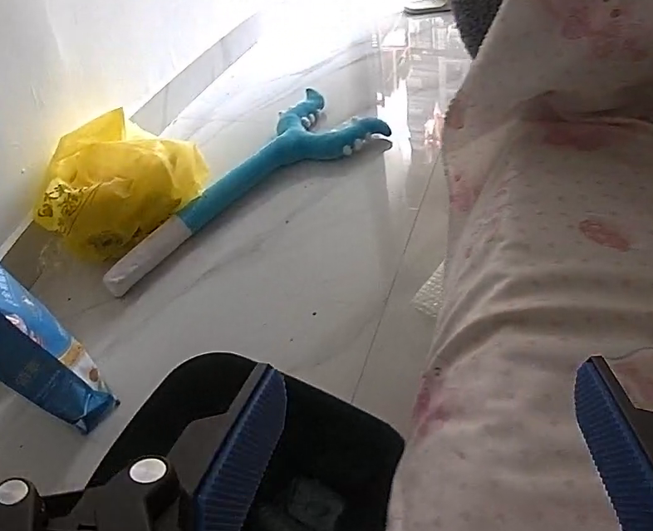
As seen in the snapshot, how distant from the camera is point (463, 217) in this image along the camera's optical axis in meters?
0.364

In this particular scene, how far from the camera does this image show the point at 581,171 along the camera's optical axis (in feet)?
0.842

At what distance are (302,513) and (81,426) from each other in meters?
0.367

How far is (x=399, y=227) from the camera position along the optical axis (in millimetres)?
863

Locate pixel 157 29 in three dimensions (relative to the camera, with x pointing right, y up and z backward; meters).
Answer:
(-0.436, 0.555, -1.105)

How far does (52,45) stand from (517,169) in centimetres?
94.5

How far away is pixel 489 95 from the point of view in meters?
0.279

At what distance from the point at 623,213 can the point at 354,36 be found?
1.381m

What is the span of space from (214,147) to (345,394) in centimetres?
68.5

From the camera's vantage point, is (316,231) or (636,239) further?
(316,231)

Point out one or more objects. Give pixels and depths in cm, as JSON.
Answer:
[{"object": "yellow plastic bag", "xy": [115, 187], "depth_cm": 83.9}, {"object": "blue packet", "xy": [14, 326], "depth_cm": 54.1}, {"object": "bin", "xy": [360, 432], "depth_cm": 34.4}]

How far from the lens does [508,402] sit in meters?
0.181

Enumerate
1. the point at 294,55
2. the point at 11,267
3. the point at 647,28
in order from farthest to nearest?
1. the point at 294,55
2. the point at 11,267
3. the point at 647,28

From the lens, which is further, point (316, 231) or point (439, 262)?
point (316, 231)

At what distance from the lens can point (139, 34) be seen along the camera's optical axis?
3.461 ft

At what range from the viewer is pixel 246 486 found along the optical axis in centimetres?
8.9

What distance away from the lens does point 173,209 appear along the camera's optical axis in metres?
0.912

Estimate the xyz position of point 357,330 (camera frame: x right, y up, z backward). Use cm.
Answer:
(4.4, -9.4, -73.8)
